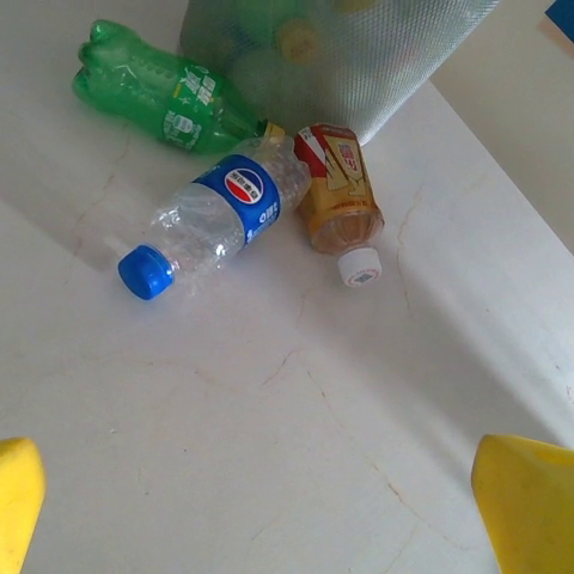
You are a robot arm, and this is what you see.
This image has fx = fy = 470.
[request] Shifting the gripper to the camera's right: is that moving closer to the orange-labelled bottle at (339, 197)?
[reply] yes
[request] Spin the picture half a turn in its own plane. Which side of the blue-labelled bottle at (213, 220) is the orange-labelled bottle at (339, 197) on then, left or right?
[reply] left
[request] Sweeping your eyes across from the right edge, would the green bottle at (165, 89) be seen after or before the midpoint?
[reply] after
